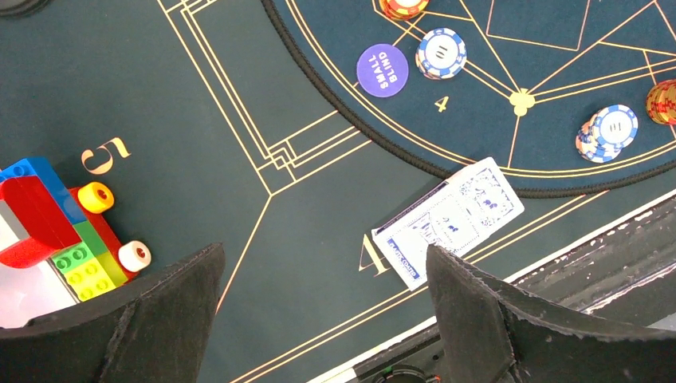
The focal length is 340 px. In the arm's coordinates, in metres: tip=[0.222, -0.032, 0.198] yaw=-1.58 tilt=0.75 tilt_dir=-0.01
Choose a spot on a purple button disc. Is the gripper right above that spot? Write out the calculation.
Purple button disc: pixel (381, 64)
Where the gripper would land: (332, 201)
Error right in the image ≈ 0.044 m
Error up in the image ≈ 0.126 m
Image right, in the arm's axes = (cos(yaw), sin(yaw)) = (cos(-1.58), sin(-1.58)) = (-0.009, -1.000)
Image up, in the arm's axes = (-sin(yaw), cos(yaw)) = (1.000, -0.009)
Move = error right · image right + error up · image up = 0.044 · (-0.009, -1.000) + 0.126 · (1.000, -0.009) = (0.126, -0.045) m
Target = tip + move = (0.222, -0.032) + (0.126, -0.045) = (0.348, -0.077) m
Length of the move = √(0.126² + (-0.045)²) = 0.134 m
Lined up (within 0.02 m)? 0.134 ≥ 0.02, so no
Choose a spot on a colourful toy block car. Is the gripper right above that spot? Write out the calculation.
Colourful toy block car: pixel (55, 229)
Where the gripper would land: (332, 201)
Error right in the image ≈ -0.217 m
Error up in the image ≈ -0.016 m
Image right, in the arm's axes = (cos(yaw), sin(yaw)) = (cos(-1.58), sin(-1.58)) = (-0.009, -1.000)
Image up, in the arm's axes = (-sin(yaw), cos(yaw)) = (1.000, -0.009)
Move = error right · image right + error up · image up = -0.217 · (-0.009, -1.000) + (-0.016) · (1.000, -0.009) = (-0.014, 0.217) m
Target = tip + move = (0.222, -0.032) + (-0.014, 0.217) = (0.208, 0.185) m
Length of the move = √((-0.014)² + 0.217²) = 0.217 m
Lined up (within 0.02 m)? 0.217 ≥ 0.02, so no
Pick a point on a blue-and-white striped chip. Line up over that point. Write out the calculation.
Blue-and-white striped chip: pixel (442, 51)
Where the gripper would land: (332, 201)
Error right in the image ≈ 0.096 m
Error up in the image ≈ 0.135 m
Image right, in the arm's axes = (cos(yaw), sin(yaw)) = (cos(-1.58), sin(-1.58)) = (-0.009, -1.000)
Image up, in the arm's axes = (-sin(yaw), cos(yaw)) = (1.000, -0.009)
Move = error right · image right + error up · image up = 0.096 · (-0.009, -1.000) + 0.135 · (1.000, -0.009) = (0.134, -0.097) m
Target = tip + move = (0.222, -0.032) + (0.134, -0.097) = (0.356, -0.129) m
Length of the move = √(0.134² + (-0.097)²) = 0.165 m
Lined up before the move (within 0.02 m)? 0.165 ≥ 0.02, so no
